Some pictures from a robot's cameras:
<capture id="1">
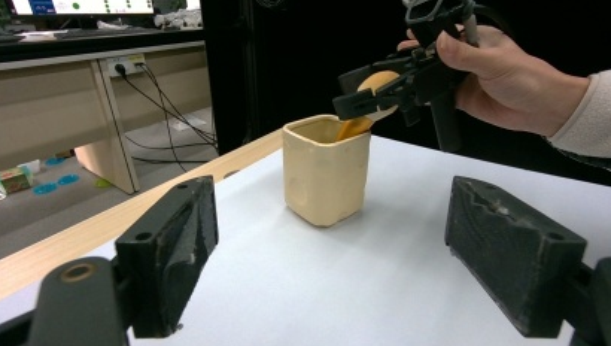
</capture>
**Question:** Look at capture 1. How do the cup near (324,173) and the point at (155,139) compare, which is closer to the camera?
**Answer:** The cup near (324,173).

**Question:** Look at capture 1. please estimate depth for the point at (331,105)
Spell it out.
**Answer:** One hundred twenty-eight centimetres.

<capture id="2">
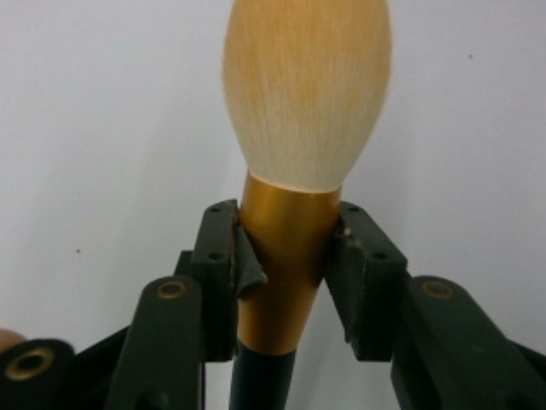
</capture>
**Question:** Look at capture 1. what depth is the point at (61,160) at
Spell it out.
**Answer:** One hundred ninety-seven centimetres.

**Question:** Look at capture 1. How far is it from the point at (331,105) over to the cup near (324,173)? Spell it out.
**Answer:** Ninety-eight centimetres.

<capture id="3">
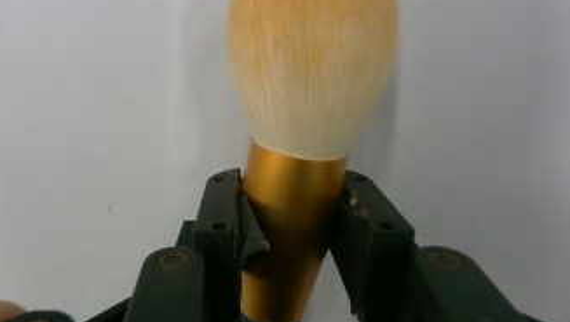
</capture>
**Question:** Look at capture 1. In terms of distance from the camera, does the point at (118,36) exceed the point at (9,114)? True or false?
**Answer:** False.

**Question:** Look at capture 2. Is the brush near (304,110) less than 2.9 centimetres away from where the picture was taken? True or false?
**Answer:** False.

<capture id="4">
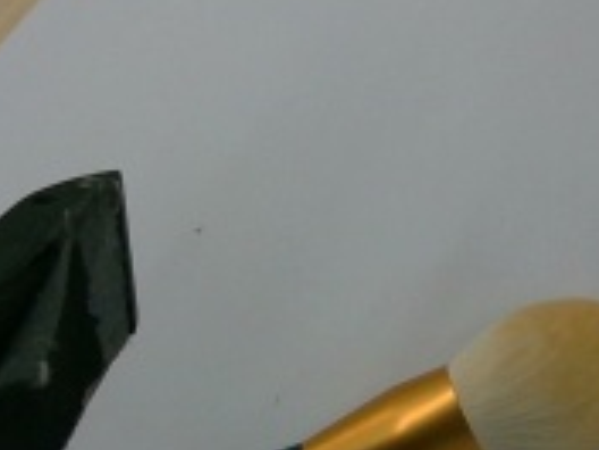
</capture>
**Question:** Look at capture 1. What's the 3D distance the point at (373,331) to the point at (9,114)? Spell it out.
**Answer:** One hundred forty-eight centimetres.

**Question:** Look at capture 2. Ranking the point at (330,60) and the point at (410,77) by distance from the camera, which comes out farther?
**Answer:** The point at (410,77).

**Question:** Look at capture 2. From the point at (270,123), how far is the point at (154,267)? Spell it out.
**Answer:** Fifteen centimetres.

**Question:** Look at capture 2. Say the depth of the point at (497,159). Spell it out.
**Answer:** Nineteen centimetres.

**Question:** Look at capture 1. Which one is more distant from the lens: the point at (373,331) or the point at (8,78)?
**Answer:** The point at (8,78).

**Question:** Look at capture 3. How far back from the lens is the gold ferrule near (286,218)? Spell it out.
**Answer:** Eight centimetres.

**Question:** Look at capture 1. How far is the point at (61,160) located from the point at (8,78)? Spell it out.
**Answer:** Ninety-eight centimetres.

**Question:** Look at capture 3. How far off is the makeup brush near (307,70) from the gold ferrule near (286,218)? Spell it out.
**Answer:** Three centimetres.

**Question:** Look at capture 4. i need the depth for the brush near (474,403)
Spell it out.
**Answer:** Nineteen centimetres.

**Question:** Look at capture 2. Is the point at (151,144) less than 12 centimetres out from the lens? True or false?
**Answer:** False.

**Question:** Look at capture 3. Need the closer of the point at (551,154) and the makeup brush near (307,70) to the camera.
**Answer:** The makeup brush near (307,70).

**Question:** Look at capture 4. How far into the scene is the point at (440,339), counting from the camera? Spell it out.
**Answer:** Twenty-three centimetres.

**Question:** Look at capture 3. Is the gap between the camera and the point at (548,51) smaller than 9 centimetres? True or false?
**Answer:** False.

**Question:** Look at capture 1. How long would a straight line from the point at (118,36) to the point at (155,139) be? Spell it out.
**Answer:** One hundred thirty-six centimetres.

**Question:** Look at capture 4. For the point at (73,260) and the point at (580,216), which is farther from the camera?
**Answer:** The point at (580,216).

